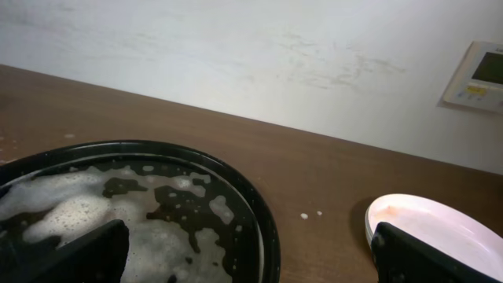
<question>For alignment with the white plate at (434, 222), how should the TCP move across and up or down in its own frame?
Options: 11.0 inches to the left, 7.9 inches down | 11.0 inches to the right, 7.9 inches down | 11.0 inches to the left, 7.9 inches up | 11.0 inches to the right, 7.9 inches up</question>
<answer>11.0 inches to the right, 7.9 inches down</answer>
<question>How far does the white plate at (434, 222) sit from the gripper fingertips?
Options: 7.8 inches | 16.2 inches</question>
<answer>16.2 inches</answer>
